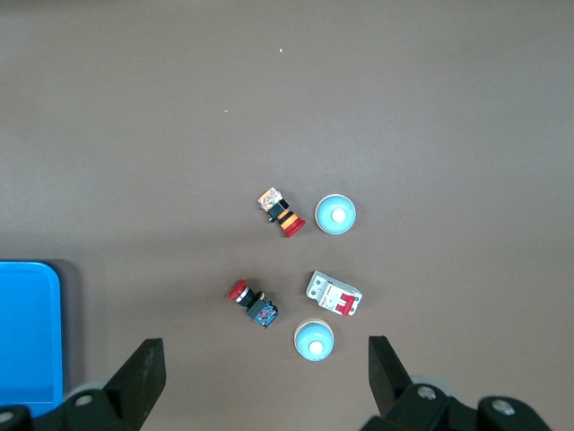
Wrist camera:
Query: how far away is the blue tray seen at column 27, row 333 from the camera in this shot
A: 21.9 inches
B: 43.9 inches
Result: A
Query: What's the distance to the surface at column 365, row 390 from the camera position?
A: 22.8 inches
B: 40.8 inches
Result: A
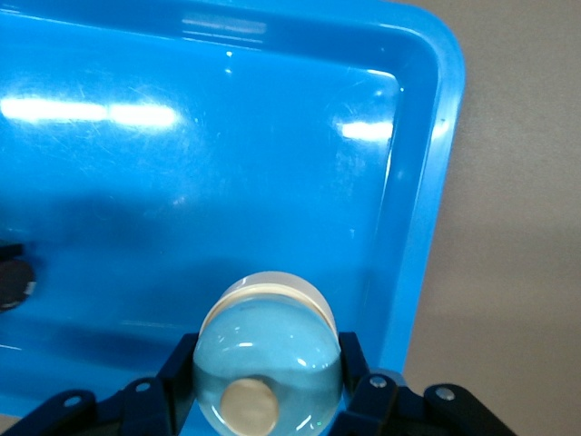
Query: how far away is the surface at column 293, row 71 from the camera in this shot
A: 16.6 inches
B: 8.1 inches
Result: B
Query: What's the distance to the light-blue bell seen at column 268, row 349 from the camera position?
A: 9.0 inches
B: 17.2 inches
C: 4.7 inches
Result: C
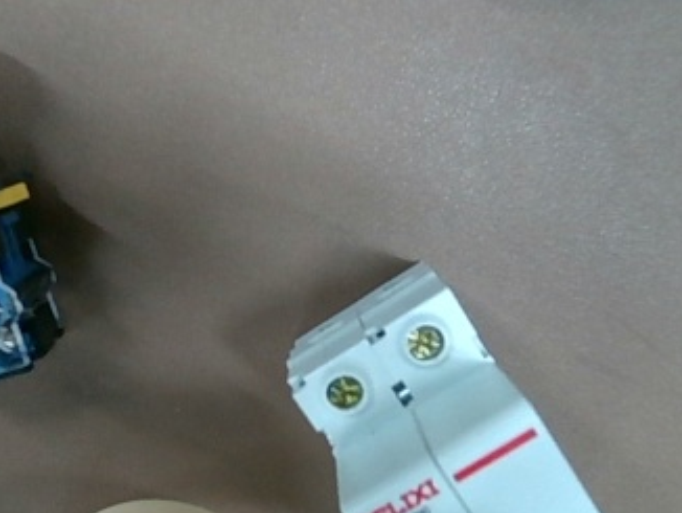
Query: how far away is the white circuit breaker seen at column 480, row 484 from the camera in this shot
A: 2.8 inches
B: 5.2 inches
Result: B
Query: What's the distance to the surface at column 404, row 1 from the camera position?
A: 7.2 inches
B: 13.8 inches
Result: A
